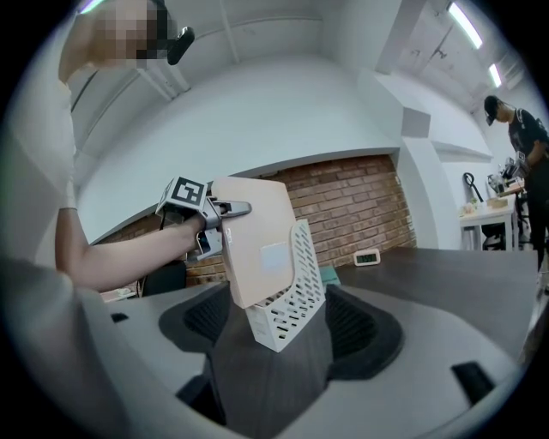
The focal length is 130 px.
Find the file holder and give the pixel.
Answer:
[298, 288]
